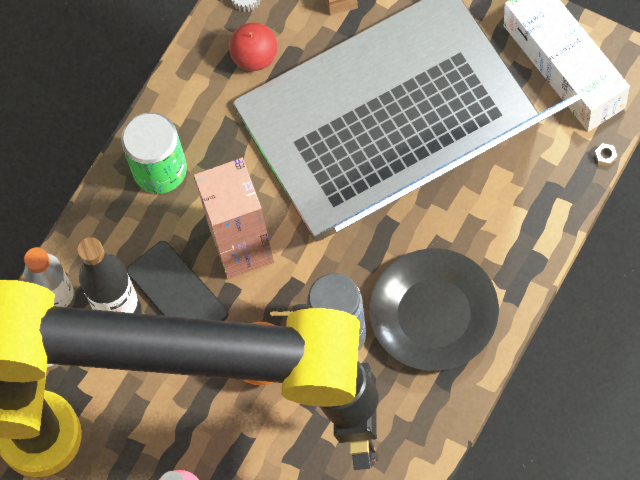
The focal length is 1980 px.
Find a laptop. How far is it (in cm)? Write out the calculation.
Pixel: (386, 113)
Opposite edges: (273, 172), (495, 51)
Apparent span = sqrt((495 - 273)^2 + (172 - 51)^2) = 253 px
Physical span ≈ 34.9 cm
Distance from the camera = focal length * physical span / apparent span = 1980 * 34.9 / 253 = 273.1 cm
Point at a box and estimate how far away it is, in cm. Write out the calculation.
Pixel: (234, 217)
Opposite edges: (209, 227), (261, 209)
Apparent span = sqrt((261 - 209)^2 + (227 - 209)^2) = 55 px
Physical span ≈ 6.8 cm
Distance from the camera = focal length * physical span / apparent span = 1980 * 6.8 / 55 = 244.8 cm
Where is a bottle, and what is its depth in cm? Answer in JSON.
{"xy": [49, 276], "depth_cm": 252.3}
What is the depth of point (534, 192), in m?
2.65
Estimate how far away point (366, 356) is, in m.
2.58
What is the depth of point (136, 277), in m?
2.63
